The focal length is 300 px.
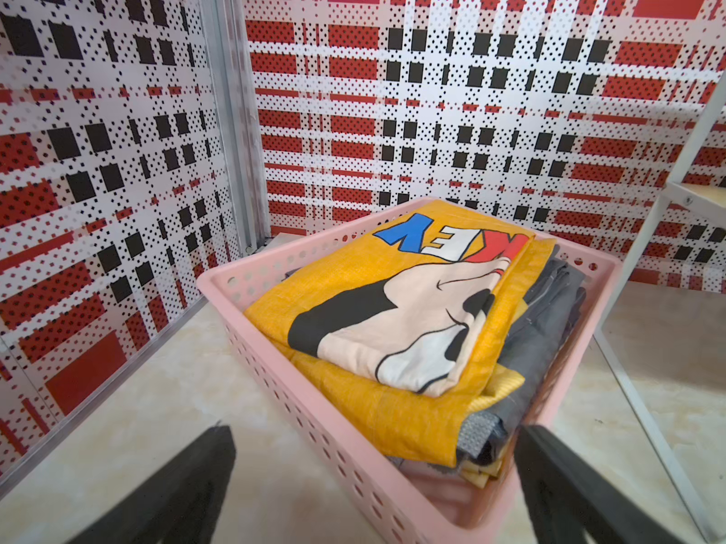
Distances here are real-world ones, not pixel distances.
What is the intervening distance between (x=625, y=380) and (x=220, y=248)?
1.771 ft

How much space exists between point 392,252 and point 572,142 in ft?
1.052

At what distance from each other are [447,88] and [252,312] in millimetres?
371

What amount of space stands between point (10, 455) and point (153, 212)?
0.230 m

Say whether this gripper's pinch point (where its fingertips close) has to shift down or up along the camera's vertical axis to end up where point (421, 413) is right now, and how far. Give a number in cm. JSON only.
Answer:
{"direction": "down", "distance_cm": 2.2}

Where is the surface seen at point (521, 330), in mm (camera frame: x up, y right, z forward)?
(-47, 135, 257)

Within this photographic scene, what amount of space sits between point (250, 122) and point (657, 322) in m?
0.608

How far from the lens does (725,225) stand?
0.207 m

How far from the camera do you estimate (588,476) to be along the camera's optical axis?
69mm

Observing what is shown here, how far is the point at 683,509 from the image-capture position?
0.659 feet

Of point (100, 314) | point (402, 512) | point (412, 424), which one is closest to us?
point (402, 512)

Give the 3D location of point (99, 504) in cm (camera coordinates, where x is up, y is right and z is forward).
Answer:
(-13.6, -16.5, 19.9)

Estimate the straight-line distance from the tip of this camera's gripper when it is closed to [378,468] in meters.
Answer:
0.050

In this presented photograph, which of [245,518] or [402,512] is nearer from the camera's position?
[402,512]

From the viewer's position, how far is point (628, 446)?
0.235 m

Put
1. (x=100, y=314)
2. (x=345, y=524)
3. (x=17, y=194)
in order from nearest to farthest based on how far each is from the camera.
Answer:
1. (x=345, y=524)
2. (x=17, y=194)
3. (x=100, y=314)

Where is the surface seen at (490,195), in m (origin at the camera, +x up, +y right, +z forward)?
(0.114, 0.203, 0.476)

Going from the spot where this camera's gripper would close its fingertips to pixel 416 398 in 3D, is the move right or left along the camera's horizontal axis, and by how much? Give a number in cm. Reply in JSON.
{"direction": "right", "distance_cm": 2.7}

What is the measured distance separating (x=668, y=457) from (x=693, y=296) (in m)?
0.328

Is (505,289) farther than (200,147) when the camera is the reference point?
No

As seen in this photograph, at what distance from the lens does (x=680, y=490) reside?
0.686ft

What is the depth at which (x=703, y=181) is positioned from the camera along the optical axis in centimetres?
41.1

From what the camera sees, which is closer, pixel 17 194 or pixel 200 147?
pixel 17 194

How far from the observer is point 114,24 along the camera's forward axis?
28.8cm

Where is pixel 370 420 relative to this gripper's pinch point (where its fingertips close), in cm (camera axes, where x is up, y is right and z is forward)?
(-3.2, 0.1, 8.4)

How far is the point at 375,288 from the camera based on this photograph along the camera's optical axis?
272 mm

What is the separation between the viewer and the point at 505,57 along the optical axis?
0.382m
